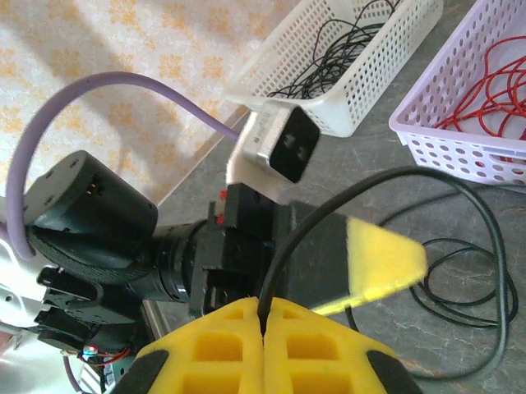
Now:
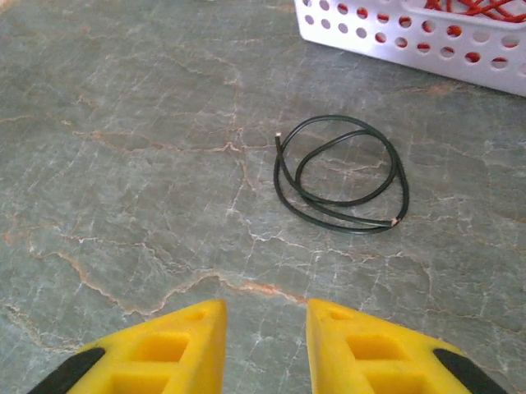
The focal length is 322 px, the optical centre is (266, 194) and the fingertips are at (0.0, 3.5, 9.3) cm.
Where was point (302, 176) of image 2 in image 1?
[429, 281]
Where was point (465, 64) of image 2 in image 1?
out of view
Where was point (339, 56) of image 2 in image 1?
[451, 181]
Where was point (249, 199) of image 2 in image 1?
[391, 297]
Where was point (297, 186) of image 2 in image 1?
[425, 289]
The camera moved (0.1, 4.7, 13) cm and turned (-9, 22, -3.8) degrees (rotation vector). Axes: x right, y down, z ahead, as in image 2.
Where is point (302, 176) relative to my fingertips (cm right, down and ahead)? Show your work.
Match in image 1: (429, 281)
Lens distortion: small
Corrected for the turn = (429, 281) rotated by (9, -22, 3.8) degrees = (287, 227)
Disparity in y = 227 - 176 = 51 px
Pixels from centre = 227 - 194 = 33 px
Depth = (focal length * move down - pixels from centre * move ahead) / disparity = (322 * 4.7 - 33 * 13) / 51 = (1513.4 - 429) / 51 = 1084.4 / 51 = 21.3 cm
Right of the camera = (x - centre x) * depth / focal length = (302 - 266) * 21.3 / 322 = 2.4 cm
Down from the camera = (y - centre y) * depth / focal length = (176 - 194) * 21.3 / 322 = -1.2 cm
From the fingertips = (right, down, depth) - fingertips = (2.4, -1.2, 21.3) - (0.0, 3.5, 9.3) = (2.4, -4.7, 12.0) cm
Would closing now pinch that exact spot? no
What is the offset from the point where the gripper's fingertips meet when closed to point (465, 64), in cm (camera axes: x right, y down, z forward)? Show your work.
Match in image 1: out of view, so can't triangulate
Depth ≈ 20.2 cm
Right of the camera ≈ 12.7 cm
Down from the camera ≈ -8.3 cm
From the fingertips = (right, down, depth) - fingertips = (12.7, -8.3, 20.2) - (0.0, 3.5, 9.3) = (12.7, -11.8, 10.9) cm
Would closing now pinch that exact spot? no
